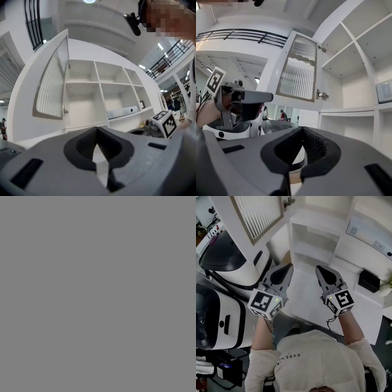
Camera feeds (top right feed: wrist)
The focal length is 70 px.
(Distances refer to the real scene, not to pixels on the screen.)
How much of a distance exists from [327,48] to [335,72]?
30.7 cm

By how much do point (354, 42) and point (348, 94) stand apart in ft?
1.181

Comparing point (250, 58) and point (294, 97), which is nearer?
point (294, 97)

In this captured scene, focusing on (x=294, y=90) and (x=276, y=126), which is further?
(x=276, y=126)

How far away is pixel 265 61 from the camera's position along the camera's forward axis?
4.868 ft

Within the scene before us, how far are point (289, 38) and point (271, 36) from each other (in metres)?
2.167

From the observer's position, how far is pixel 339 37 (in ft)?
1.189

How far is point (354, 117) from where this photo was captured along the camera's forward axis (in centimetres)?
33.1

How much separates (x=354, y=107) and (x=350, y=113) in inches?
1.11

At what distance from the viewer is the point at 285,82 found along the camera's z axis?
0.338 metres

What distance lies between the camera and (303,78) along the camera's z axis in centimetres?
37.1

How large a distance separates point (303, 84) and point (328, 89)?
18.6 centimetres

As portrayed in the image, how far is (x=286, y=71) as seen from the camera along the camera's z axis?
0.351 m

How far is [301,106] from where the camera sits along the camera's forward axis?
33.5 centimetres

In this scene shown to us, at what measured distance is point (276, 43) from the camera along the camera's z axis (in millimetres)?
1716

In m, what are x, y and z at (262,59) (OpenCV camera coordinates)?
(-0.804, -0.917, 1.450)

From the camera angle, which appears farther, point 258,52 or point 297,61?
point 258,52

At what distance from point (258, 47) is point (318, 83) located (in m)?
1.853

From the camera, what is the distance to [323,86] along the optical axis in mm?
399

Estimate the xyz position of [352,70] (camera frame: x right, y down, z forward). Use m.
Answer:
(0.422, -0.199, 0.350)

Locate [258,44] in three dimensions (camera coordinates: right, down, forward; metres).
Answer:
(-0.972, -1.359, 1.371)

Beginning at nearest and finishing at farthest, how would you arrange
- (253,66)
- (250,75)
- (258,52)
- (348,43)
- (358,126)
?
(358,126) → (348,43) → (258,52) → (253,66) → (250,75)

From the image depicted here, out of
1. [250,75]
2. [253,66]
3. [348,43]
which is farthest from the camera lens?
[250,75]
